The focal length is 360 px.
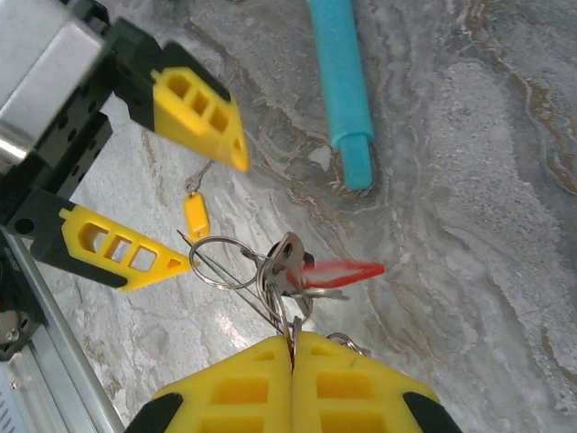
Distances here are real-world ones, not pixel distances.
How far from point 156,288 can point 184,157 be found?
0.130m

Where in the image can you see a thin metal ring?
(219,264)

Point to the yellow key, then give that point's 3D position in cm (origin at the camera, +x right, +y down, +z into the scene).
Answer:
(197, 217), at (-8.4, 0.1, 32.8)

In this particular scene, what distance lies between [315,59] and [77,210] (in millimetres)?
247

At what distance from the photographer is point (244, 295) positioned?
0.292 metres

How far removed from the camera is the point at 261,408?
0.061 m

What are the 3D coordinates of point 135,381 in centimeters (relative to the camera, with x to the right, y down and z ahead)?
(-13.7, 14.8, 31.7)

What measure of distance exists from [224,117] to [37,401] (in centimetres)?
37.6

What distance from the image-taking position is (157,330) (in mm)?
320

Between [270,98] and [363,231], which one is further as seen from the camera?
[270,98]

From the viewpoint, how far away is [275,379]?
69 mm

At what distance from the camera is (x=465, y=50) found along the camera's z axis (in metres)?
0.263

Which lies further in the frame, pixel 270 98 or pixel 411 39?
pixel 270 98

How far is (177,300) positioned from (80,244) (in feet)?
0.610

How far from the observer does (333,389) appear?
72mm

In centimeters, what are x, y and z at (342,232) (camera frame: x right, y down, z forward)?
(4.1, 1.2, 27.1)

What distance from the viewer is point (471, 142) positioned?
0.811 ft

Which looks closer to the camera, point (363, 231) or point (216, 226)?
point (363, 231)

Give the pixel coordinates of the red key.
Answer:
(337, 269)

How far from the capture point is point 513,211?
8.91 inches
